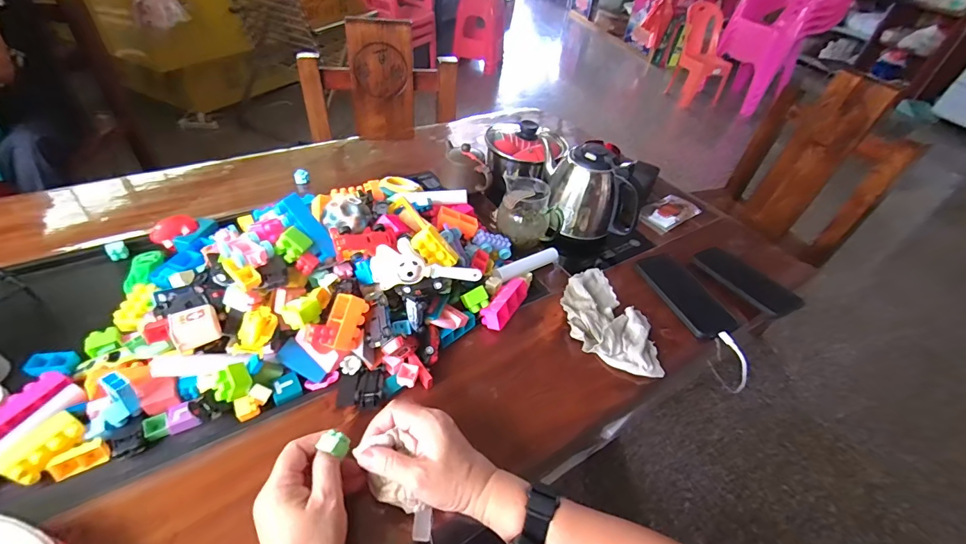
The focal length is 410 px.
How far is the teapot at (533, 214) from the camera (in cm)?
67.0
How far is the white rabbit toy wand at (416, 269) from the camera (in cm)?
50.2
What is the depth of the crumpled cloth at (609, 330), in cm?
58.3
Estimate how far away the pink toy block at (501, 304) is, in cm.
58.0
